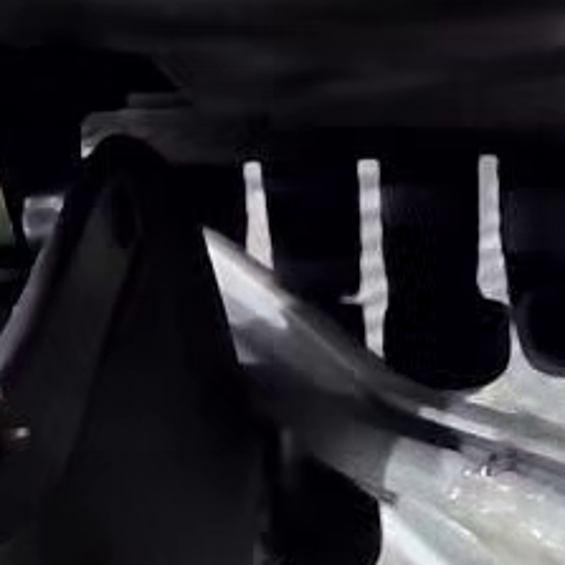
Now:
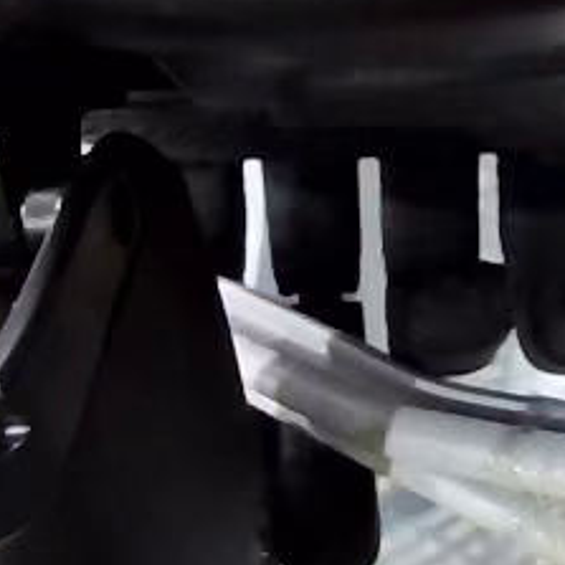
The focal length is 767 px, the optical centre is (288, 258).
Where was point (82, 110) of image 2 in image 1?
on the gripper
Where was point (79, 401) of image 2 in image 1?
on the gripper
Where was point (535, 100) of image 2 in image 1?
on the gripper
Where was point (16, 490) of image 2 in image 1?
on the gripper
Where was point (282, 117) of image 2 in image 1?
on the gripper
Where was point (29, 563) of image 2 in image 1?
on the gripper
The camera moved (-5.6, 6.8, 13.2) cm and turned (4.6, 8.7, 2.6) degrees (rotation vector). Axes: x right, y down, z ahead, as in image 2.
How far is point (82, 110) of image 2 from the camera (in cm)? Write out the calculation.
In image 1: it moves with the camera, so can't triangulate
Depth ≈ 7.1 cm
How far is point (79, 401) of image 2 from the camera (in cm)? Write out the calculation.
In image 1: it moves with the camera, so can't triangulate
Depth ≈ 5.8 cm
